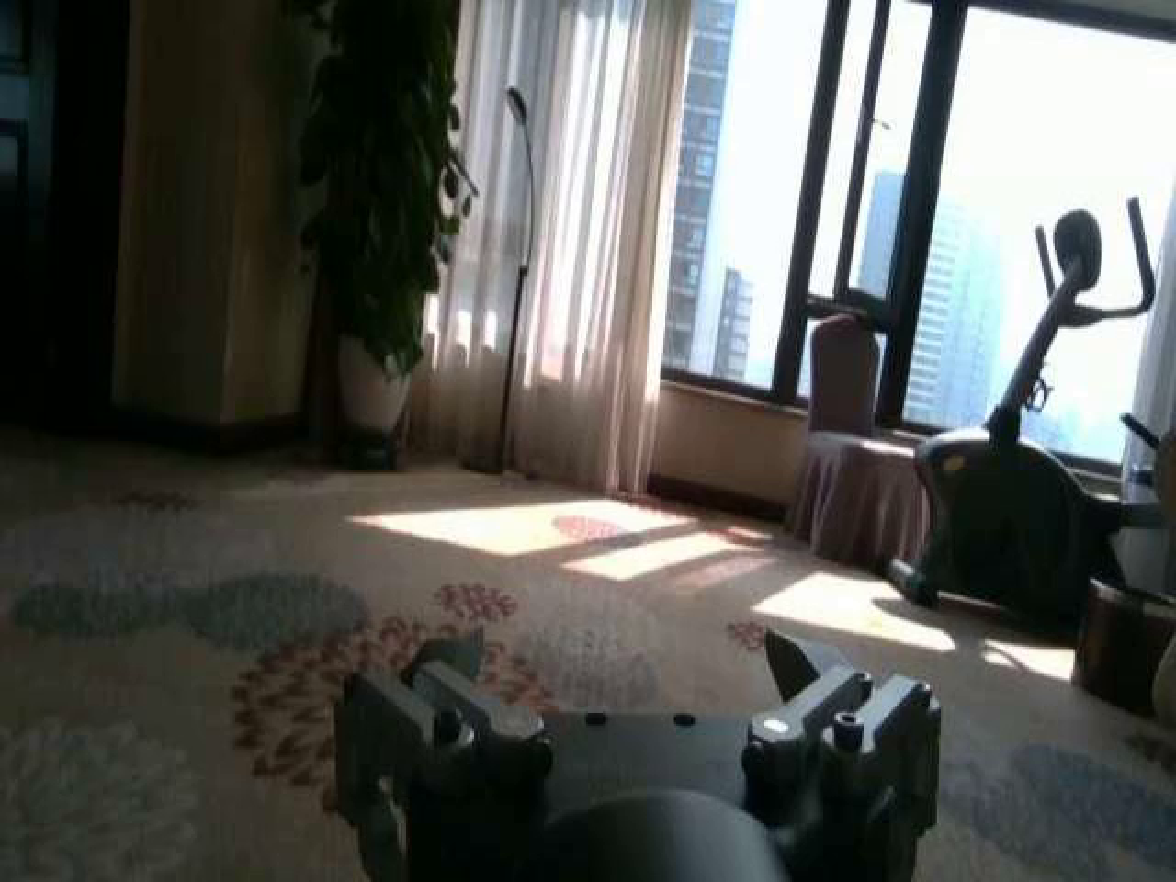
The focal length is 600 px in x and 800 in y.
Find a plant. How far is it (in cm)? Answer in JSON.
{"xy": [381, 124], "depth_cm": 234.7}
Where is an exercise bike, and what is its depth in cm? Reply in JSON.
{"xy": [1018, 541], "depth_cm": 239.6}
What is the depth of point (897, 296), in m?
3.26
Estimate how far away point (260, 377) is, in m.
2.56
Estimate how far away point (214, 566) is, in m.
1.45
